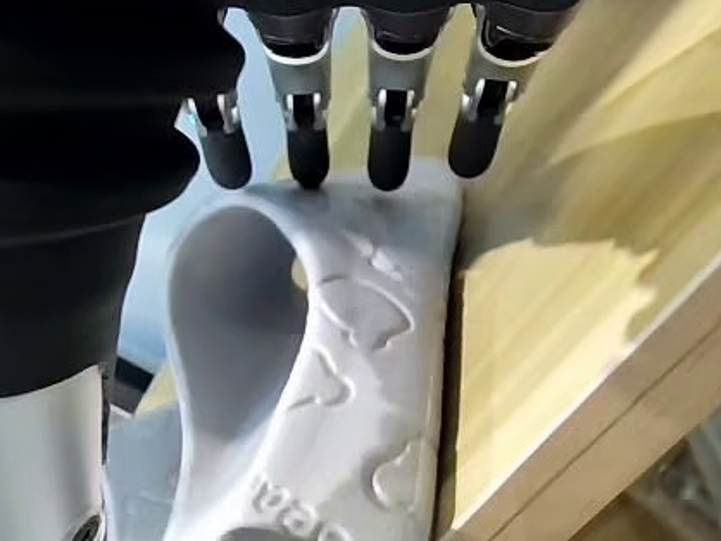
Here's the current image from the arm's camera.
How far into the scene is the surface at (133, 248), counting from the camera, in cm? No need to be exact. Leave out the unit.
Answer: 7
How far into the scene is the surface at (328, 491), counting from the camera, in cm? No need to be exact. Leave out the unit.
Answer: 8
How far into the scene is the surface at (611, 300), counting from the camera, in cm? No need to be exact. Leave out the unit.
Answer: 9
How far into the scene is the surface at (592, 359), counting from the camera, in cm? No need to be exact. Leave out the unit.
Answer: 8
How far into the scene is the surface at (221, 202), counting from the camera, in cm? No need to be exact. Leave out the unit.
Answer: 14
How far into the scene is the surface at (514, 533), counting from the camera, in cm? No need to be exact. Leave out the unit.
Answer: 9
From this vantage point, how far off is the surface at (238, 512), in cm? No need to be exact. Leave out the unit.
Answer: 8
